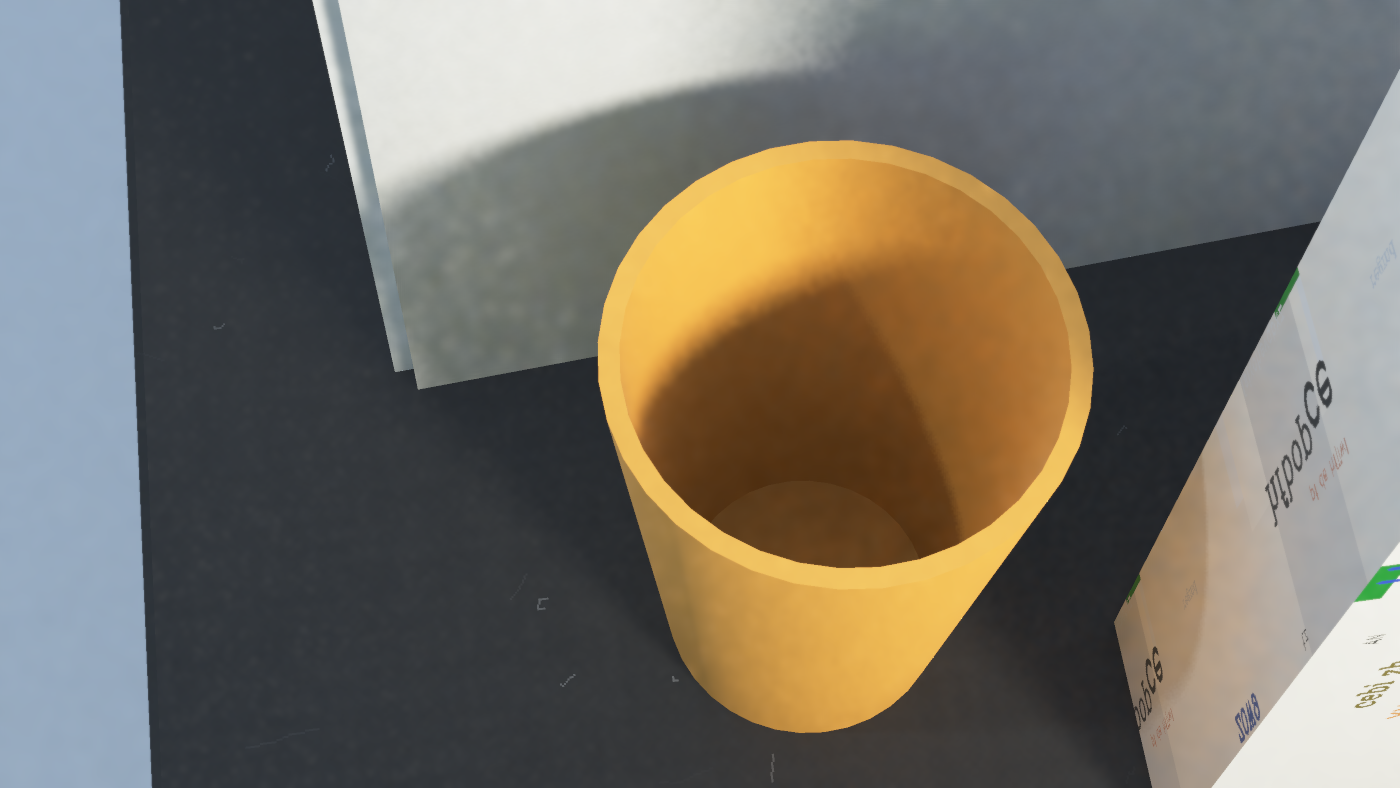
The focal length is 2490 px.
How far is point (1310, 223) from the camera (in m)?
0.467
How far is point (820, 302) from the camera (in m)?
0.388
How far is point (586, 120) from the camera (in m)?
0.376
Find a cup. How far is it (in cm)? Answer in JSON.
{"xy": [836, 416], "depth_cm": 41.8}
